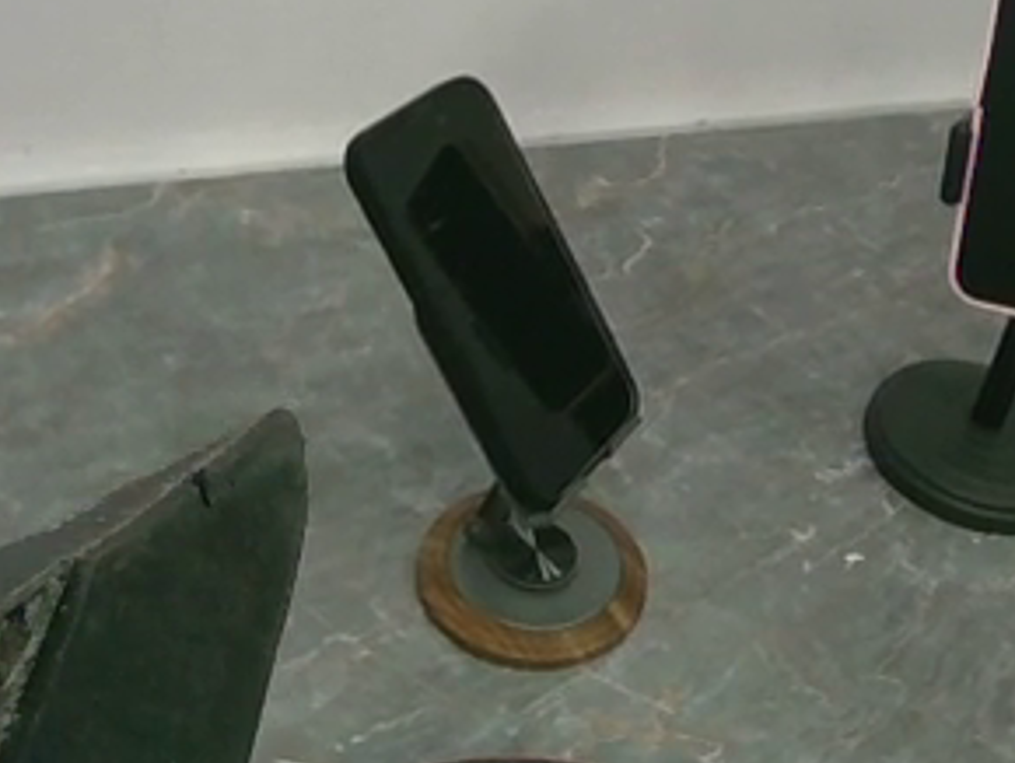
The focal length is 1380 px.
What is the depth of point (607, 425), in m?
0.525
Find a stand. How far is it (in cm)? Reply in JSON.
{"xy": [530, 589], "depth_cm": 54.4}
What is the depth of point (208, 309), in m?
0.656
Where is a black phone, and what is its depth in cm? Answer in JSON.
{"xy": [460, 215], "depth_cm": 48.3}
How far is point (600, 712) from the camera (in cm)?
51.5
